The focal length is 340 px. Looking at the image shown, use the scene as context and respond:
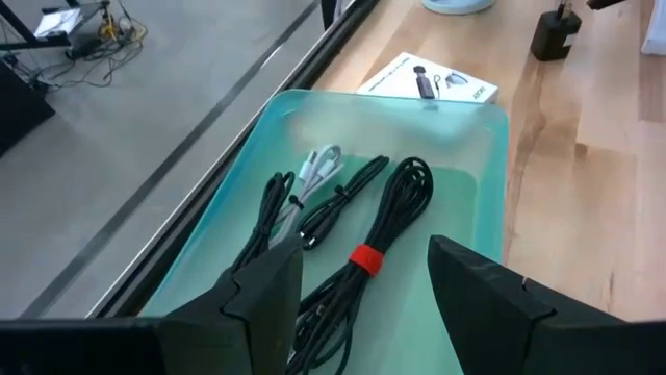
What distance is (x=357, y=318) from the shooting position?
0.240 metres

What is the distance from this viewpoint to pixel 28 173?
1891 millimetres

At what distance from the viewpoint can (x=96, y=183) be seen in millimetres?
1753

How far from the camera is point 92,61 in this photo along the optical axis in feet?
8.381

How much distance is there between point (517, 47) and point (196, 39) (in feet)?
8.651

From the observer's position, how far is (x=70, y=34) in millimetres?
2575

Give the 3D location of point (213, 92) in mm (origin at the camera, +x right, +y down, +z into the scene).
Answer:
(-751, -607, 2067)

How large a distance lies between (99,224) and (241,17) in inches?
72.93

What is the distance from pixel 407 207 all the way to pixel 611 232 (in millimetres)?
152

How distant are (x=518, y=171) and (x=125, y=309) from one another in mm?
349

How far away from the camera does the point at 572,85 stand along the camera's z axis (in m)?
0.342

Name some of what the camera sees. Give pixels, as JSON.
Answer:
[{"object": "red tie", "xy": [363, 258]}, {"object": "white cable", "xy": [319, 163]}]

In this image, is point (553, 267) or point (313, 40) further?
point (313, 40)

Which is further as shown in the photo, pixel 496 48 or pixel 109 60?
pixel 109 60

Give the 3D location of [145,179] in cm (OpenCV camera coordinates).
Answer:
(-97.7, -5.8, 171.6)

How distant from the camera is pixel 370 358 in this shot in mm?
224

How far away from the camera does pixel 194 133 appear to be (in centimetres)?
186.9
